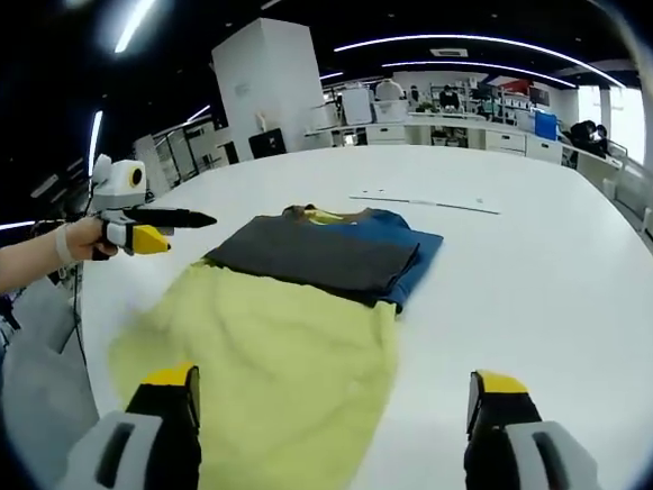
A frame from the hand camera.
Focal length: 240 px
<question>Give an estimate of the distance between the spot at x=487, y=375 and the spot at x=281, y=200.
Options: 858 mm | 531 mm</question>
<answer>531 mm</answer>
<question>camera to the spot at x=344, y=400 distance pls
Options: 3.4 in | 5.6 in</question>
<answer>5.6 in</answer>
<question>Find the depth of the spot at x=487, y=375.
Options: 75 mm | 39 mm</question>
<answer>75 mm</answer>
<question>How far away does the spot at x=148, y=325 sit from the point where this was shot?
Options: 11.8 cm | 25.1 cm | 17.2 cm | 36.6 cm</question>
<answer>25.1 cm</answer>
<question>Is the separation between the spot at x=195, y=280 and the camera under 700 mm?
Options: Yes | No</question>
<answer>Yes</answer>
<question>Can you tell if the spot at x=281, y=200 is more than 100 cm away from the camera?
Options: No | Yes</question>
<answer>No</answer>
